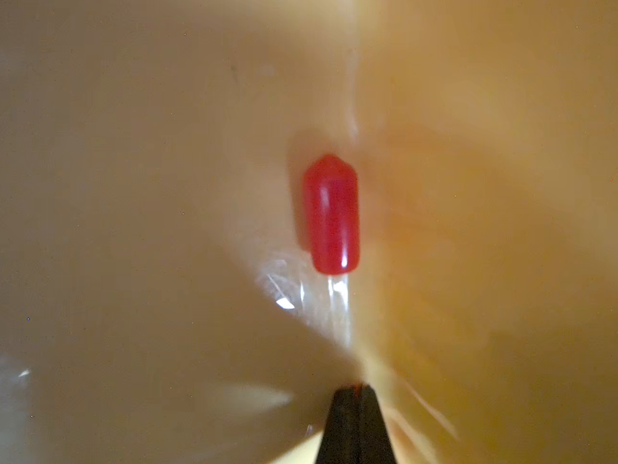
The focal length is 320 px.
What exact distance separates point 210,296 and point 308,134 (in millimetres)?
38

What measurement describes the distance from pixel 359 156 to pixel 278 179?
0.061ft

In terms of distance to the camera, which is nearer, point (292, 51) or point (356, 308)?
point (292, 51)

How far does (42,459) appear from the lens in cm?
7.2

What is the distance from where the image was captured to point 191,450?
0.08 m

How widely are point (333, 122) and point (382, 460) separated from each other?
0.07 metres

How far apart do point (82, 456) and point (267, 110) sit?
0.07 meters

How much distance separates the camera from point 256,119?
6.3cm

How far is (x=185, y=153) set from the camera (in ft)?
0.20

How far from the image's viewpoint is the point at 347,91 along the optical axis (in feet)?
0.22

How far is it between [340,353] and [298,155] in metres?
0.05

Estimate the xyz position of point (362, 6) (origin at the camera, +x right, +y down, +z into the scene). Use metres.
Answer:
(0.010, -0.040, 0.059)

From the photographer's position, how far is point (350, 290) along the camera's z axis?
0.272 ft

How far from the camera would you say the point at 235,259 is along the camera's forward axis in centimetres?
7.1

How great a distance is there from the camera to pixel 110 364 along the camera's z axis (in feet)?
0.23

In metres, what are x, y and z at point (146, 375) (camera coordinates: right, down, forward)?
(-0.033, 0.028, 0.073)

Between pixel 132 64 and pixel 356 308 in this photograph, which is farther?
pixel 356 308

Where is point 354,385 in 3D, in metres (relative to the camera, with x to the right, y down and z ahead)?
(0.014, 0.041, 0.092)

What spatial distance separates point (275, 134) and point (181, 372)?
2.05 inches

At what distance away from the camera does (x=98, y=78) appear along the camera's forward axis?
2.14 inches

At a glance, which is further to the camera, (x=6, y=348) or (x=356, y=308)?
(x=356, y=308)
